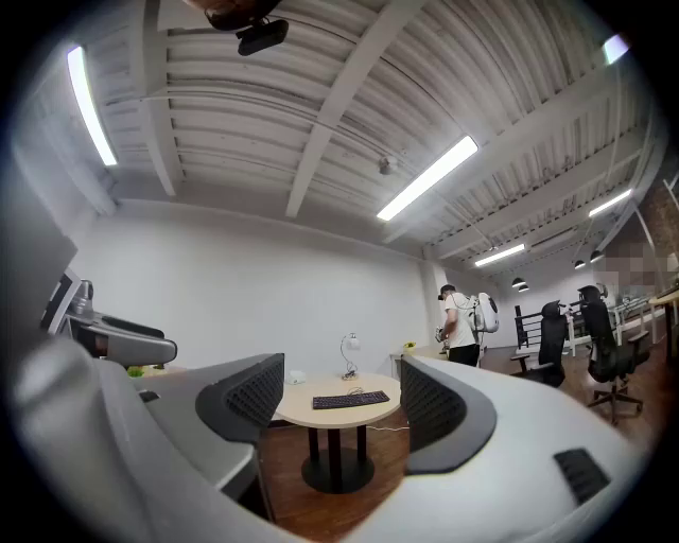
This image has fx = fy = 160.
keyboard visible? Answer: yes
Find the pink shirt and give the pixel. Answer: not in frame
